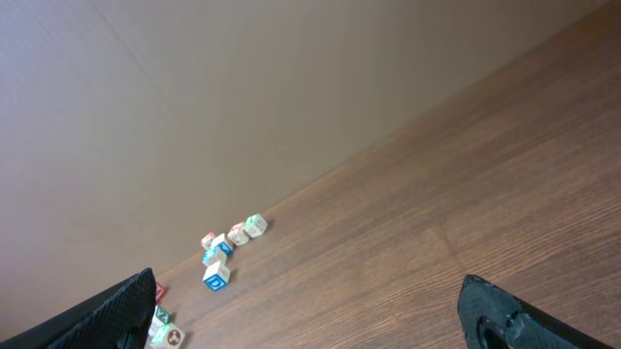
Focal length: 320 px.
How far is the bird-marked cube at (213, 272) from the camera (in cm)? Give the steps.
Real size: about 4.1 cm
Edges: (208, 267), (225, 284)
Size in pixels = sqrt((225 - 208)^2 + (284 - 267)^2) = 24 px
Distance = focal length * real size / size in pixels = 320 * 4.1 / 24 = 54.7 cm
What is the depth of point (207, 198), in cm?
66.8
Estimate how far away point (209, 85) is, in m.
0.57
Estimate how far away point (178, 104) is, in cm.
58.4
